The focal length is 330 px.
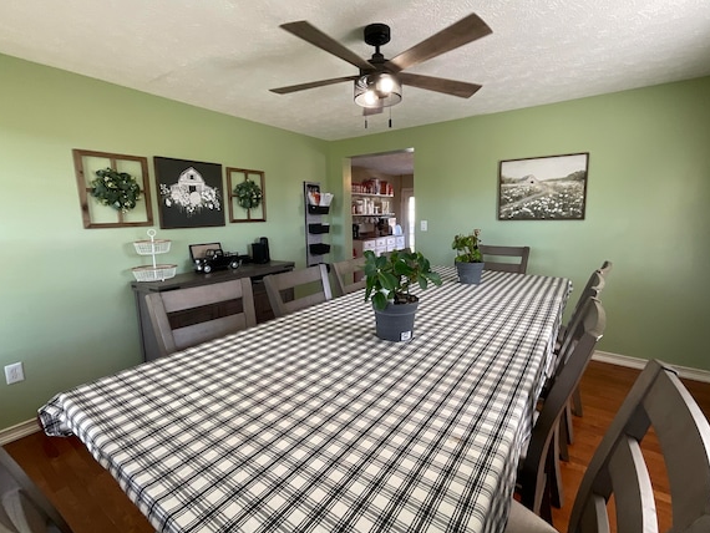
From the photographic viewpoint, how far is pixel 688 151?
226 cm

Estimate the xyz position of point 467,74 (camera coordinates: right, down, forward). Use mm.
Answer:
(751, -1278, 2130)

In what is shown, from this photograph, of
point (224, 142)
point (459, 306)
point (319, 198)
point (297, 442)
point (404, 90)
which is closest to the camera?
point (297, 442)

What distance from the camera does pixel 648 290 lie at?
252 cm

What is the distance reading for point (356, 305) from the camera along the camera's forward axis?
1683mm

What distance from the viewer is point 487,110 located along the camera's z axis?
2893 mm

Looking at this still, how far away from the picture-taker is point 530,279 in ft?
7.42

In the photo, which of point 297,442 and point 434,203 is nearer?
point 297,442

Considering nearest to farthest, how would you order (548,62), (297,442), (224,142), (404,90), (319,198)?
(297,442) < (548,62) < (404,90) < (224,142) < (319,198)

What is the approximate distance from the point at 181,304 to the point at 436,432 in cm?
105

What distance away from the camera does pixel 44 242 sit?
2089 mm

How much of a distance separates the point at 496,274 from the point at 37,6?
2921 millimetres

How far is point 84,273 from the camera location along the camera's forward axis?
2.26m

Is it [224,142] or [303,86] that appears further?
[224,142]

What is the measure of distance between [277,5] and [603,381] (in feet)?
10.3

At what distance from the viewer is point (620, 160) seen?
2.48 m

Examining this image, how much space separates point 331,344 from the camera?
1208mm

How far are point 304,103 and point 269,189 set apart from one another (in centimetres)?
101

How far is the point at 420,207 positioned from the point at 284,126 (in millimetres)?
1646

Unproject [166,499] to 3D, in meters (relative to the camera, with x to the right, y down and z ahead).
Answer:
(-0.31, 0.39, 0.58)

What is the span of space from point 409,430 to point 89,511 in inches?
66.8

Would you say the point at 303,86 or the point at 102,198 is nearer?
the point at 303,86

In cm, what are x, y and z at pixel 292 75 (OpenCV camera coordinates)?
(-40, -125, 213)
